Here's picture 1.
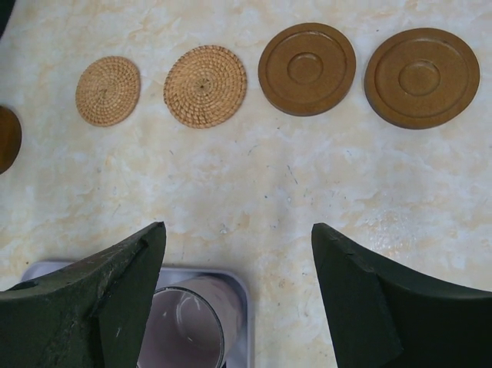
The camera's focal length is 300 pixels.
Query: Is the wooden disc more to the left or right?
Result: Left.
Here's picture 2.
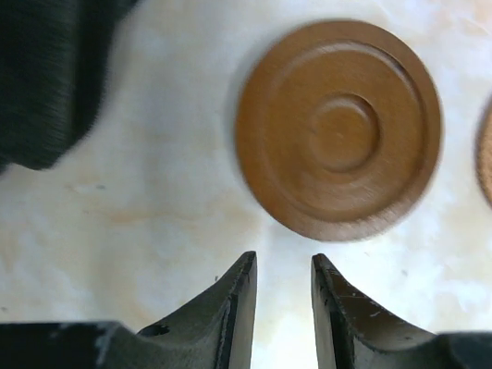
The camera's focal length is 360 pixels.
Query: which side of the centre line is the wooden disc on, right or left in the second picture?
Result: Right.
